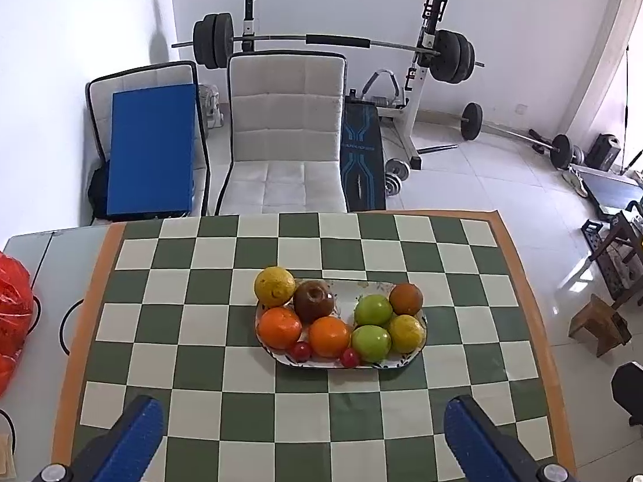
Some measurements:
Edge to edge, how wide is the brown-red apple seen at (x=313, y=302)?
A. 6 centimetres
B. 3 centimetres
A

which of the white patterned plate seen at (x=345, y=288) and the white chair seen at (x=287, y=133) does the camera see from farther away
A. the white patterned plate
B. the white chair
B

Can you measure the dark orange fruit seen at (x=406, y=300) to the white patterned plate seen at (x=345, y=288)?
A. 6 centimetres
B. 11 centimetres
B

